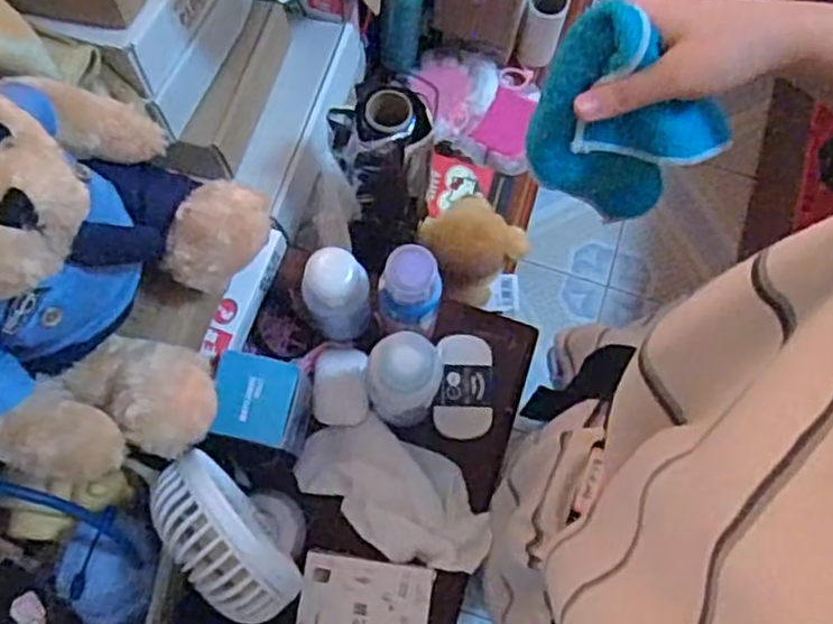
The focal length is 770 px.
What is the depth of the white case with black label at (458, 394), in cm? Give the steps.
Endpoints: (462, 333), (461, 441)
Real size ~ 8.6 cm
Size in pixels = sqrt((462 - 461)**2 + (441 - 333)**2) = 108 px
Distance = focal length * real size / size in pixels = 770 * 8.6 / 108 = 61.3 cm
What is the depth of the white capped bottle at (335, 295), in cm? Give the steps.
Endpoints: (335, 247), (335, 343)
Real size ~ 7.3 cm
Size in pixels = 343 - 247 = 96 px
Distance = focal length * real size / size in pixels = 770 * 7.3 / 96 = 58.6 cm
